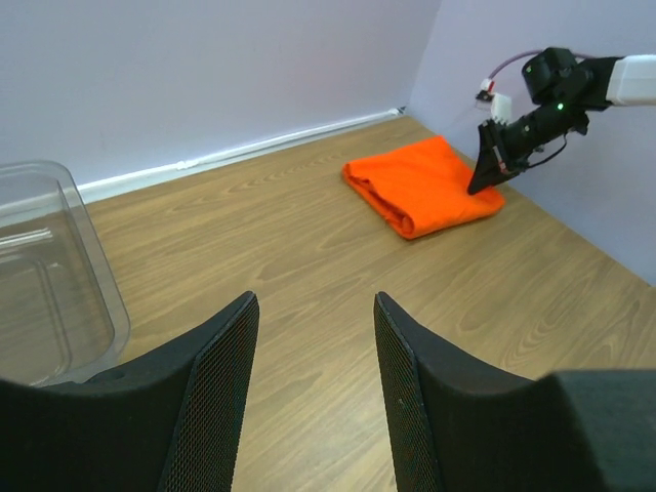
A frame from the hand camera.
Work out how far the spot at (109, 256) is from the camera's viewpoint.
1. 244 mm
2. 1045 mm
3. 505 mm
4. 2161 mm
3. 505 mm
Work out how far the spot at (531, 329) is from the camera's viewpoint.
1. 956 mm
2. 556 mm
2. 556 mm
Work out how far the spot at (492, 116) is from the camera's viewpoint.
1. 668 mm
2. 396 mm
1. 668 mm
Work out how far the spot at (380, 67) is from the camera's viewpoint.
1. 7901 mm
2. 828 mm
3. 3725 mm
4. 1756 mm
2. 828 mm
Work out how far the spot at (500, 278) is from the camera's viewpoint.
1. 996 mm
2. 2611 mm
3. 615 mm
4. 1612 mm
3. 615 mm
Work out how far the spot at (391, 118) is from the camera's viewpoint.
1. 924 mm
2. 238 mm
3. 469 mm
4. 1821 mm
1. 924 mm
